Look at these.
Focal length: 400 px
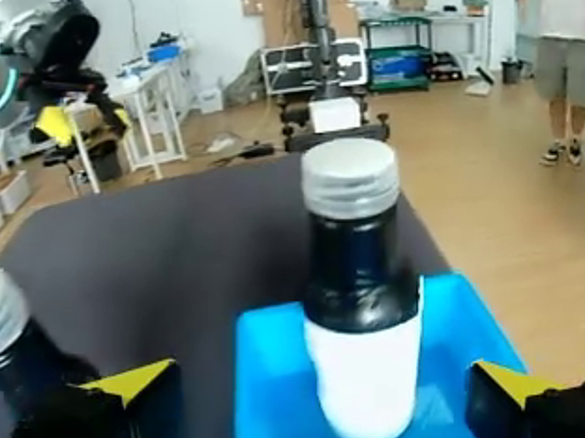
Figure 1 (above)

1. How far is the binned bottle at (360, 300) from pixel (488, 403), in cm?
9 cm
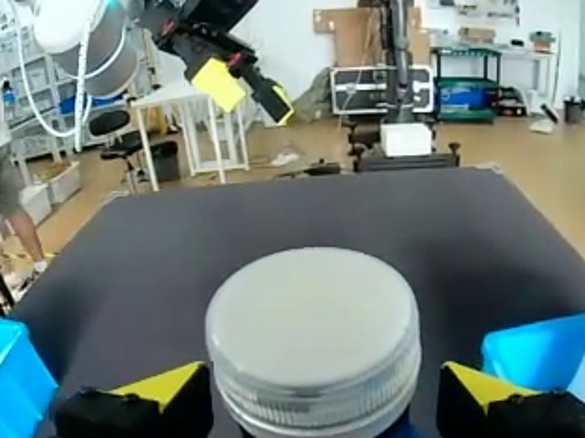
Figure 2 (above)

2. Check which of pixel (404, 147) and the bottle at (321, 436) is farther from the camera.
pixel (404, 147)
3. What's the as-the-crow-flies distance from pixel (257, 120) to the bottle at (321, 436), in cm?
409 cm
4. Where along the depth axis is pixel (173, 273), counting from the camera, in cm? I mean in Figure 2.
44 cm
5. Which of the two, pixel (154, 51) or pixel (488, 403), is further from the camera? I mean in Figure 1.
pixel (154, 51)
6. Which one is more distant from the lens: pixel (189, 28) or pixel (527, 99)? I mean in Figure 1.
pixel (189, 28)
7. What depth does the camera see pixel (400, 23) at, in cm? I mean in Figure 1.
360 cm
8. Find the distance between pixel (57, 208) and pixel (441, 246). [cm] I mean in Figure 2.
304 cm
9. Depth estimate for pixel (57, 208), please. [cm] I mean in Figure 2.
270 cm
